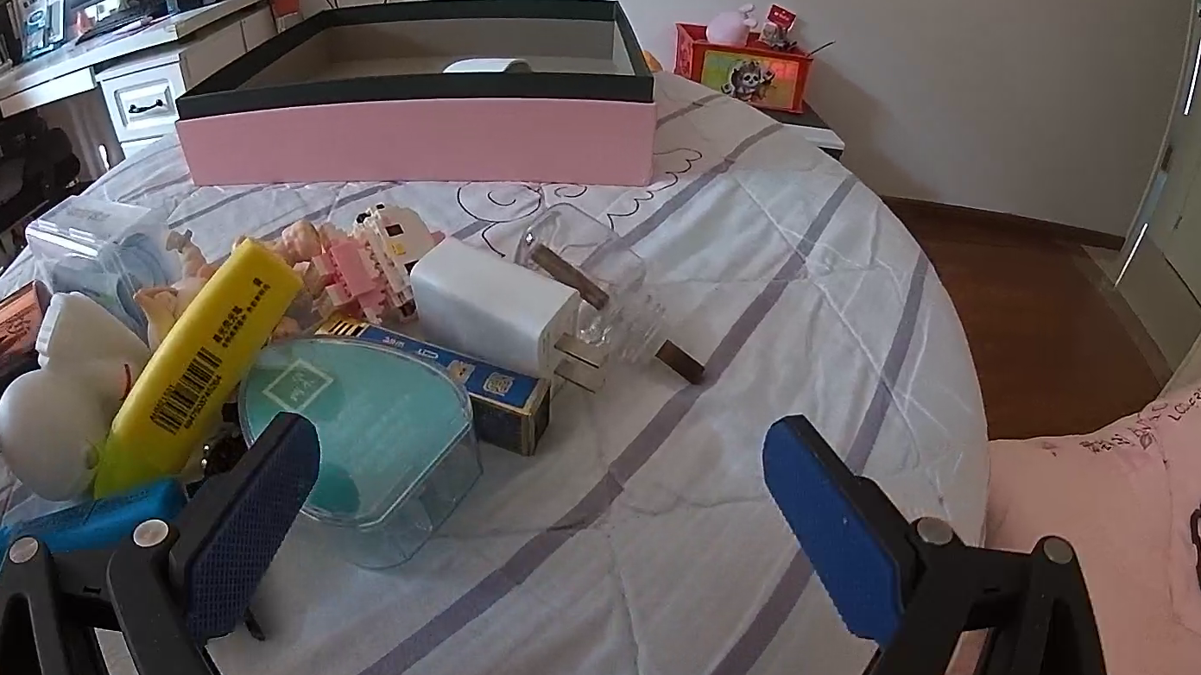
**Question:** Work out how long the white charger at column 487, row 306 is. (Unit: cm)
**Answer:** 6.0 cm.

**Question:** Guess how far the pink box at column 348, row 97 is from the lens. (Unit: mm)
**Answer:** That's 254 mm.

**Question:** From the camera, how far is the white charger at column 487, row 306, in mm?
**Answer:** Maybe 152 mm.

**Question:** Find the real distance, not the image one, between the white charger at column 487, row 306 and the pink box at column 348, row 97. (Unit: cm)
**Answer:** Roughly 16.5 cm in a straight line.

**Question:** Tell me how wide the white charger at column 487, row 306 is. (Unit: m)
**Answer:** Looks like 0.030 m.

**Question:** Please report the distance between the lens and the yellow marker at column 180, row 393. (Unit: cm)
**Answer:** Estimated at 12.0 cm.

